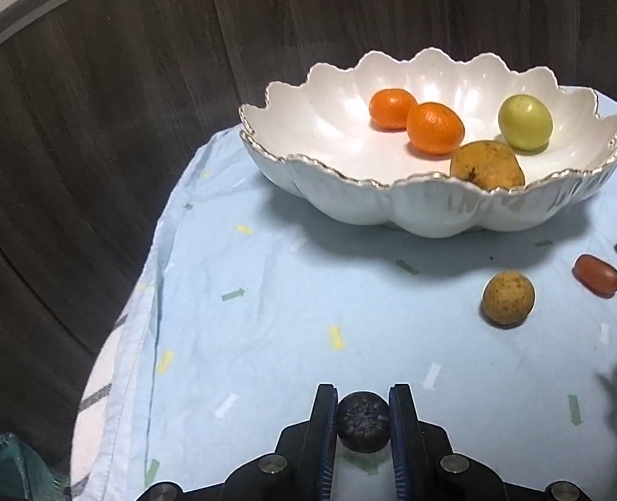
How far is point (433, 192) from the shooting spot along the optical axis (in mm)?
144

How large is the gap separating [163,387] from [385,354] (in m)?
0.116

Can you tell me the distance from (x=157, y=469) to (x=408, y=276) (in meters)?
0.164

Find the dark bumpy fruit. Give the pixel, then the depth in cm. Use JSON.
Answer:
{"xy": [363, 422], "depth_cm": 10.6}

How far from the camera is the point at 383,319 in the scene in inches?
6.89

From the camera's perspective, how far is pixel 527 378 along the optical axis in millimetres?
131

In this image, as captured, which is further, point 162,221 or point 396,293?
point 162,221

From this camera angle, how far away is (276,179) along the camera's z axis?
22.2cm

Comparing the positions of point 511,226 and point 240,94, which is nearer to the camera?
point 511,226

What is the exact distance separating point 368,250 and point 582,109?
220mm

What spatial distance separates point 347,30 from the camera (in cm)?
50.2

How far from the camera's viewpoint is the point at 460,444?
0.119 metres

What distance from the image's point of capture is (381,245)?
21.6 centimetres

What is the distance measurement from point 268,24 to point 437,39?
34.5cm

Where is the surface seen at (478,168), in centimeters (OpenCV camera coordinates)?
(9.6, -5.1, 19.1)

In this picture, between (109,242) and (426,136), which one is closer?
(426,136)

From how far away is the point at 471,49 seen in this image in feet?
1.884

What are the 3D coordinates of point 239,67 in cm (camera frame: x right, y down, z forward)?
(-10.2, -25.5, 45.5)
